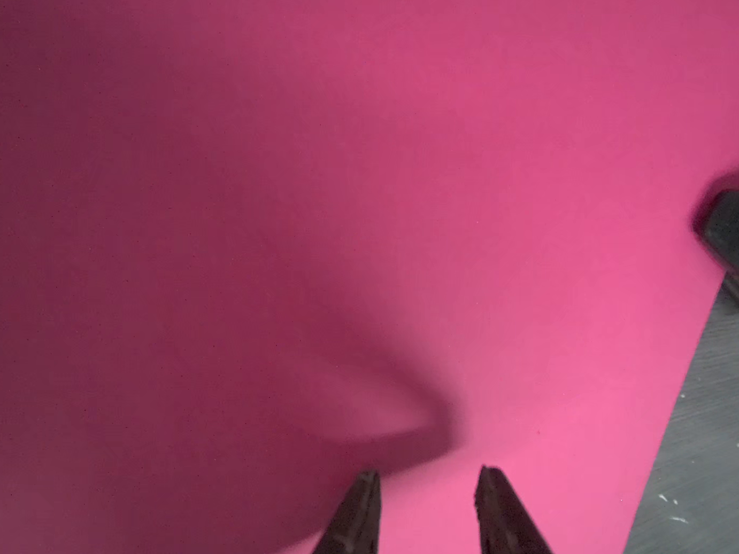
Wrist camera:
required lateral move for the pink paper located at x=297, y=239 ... left
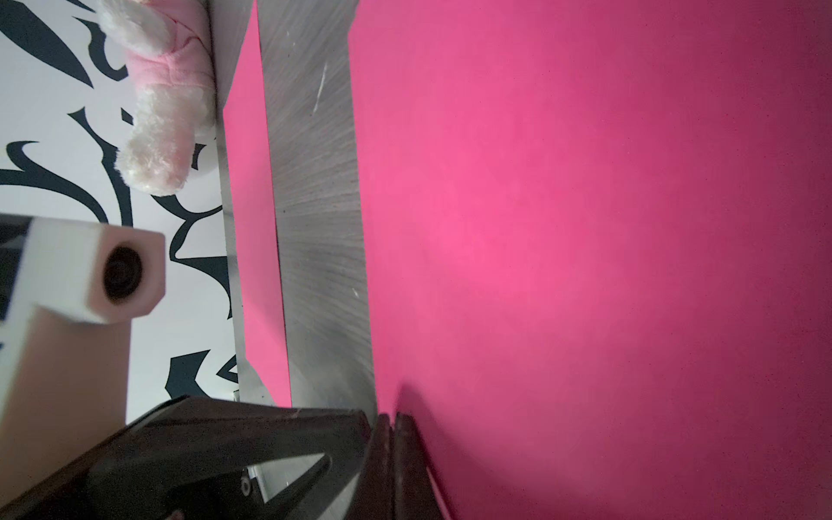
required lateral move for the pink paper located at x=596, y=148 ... right
